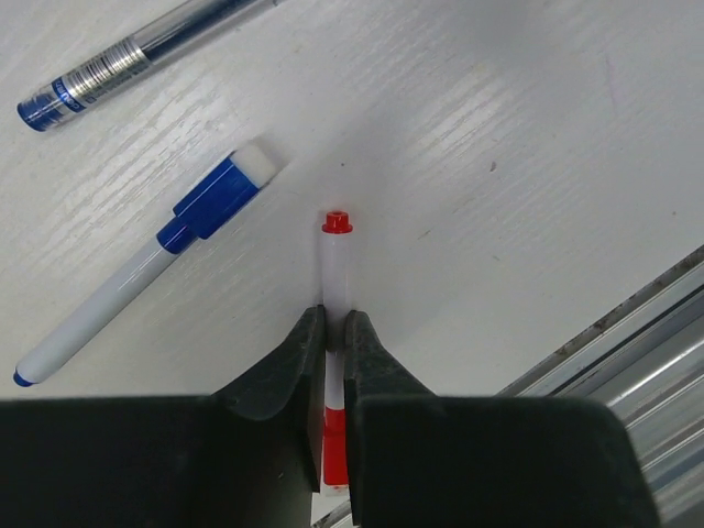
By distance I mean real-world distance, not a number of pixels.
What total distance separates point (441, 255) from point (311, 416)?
0.252 feet

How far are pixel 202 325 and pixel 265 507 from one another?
0.096 metres

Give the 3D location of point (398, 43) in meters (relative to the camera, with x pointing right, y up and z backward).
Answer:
(0.012, 0.064, -0.121)

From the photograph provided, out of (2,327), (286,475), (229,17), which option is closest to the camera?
(286,475)

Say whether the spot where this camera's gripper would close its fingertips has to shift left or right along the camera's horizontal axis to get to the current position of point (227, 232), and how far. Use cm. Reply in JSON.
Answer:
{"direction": "left", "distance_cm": 3.4}

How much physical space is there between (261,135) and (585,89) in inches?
3.95

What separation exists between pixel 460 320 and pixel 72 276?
0.431ft

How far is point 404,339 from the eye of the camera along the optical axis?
15.8cm

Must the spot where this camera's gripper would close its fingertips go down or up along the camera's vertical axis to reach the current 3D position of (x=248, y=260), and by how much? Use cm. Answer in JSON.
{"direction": "up", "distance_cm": 1.9}

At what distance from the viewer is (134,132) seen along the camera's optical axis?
121mm

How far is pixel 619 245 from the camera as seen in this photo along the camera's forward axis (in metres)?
0.154

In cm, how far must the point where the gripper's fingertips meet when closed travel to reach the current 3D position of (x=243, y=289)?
3.3

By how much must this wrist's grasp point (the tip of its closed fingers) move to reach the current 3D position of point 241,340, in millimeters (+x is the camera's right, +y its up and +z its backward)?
(-34, -8, -1)

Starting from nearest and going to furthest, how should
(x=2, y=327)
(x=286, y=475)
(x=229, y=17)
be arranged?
(x=286, y=475)
(x=229, y=17)
(x=2, y=327)

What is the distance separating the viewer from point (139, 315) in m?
0.142

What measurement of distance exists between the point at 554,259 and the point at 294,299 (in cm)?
9.3

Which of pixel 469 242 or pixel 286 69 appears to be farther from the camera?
pixel 469 242

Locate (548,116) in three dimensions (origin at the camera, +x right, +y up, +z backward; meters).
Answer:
(0.060, 0.048, -0.133)

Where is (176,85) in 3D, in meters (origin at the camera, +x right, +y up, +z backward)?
(-0.049, 0.051, -0.118)

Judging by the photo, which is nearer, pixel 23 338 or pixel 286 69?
pixel 286 69

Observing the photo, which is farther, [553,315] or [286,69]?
[553,315]

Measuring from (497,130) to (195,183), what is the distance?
0.308 feet

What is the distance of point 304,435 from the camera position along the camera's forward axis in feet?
0.258

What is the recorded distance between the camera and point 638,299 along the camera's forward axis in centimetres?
17.5

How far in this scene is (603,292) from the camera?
0.161 m

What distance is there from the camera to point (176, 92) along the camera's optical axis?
0.389 ft

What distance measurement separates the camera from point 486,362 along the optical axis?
6.58 inches
